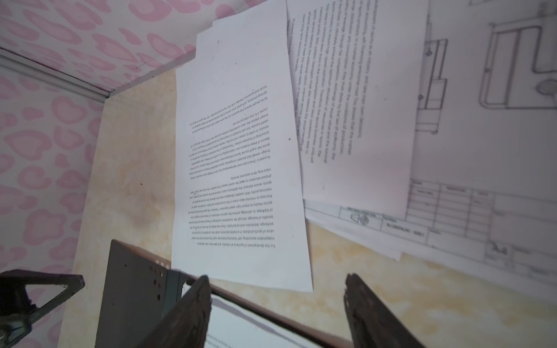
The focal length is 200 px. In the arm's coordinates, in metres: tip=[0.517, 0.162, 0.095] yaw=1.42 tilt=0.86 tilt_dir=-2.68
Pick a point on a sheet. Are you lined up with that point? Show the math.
Sheet: at (238, 237)
Spot straight below the gripper: (329, 257)
Gap right in the picture: about -0.101 m
Gap up in the picture: about 0.010 m
Picture right, in the arm's axes = (cos(yaw), sin(yaw)) = (cos(1.42), sin(1.42)) = (0.150, 0.989)
Picture up, in the arm's axes = (-sin(yaw), cos(yaw)) = (-0.989, 0.150)
Move = gap right * picture right + gap up * picture up = -0.101 * (0.150, 0.989) + 0.010 * (-0.989, 0.150) = (-0.025, -0.098) m
Target = tip + move = (0.517, 0.162) + (-0.025, -0.098) = (0.492, 0.064) m
Distance to move = sqrt((-0.025)^2 + (-0.098)^2) = 0.101 m
Lined up (within 0.02 m)? 0.101 >= 0.02, so no
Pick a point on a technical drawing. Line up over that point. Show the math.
Technical drawing: at (434, 83)
Spot straight below the gripper: (329, 257)
Gap right in the picture: about 0.082 m
Gap up in the picture: about 0.114 m
Picture right, in the arm's axes = (cos(yaw), sin(yaw)) = (cos(1.42), sin(1.42)) = (0.150, 0.989)
Picture up, in the arm's axes = (-sin(yaw), cos(yaw)) = (-0.989, 0.150)
Move = gap right * picture right + gap up * picture up = 0.082 * (0.150, 0.989) + 0.114 * (-0.989, 0.150) = (-0.100, 0.098) m
Target = tip + move = (0.517, 0.162) + (-0.100, 0.098) = (0.417, 0.260) m
Distance to move = sqrt((-0.100)^2 + 0.098^2) = 0.140 m
Already lined up (within 0.02 m)? 0.140 >= 0.02, so no
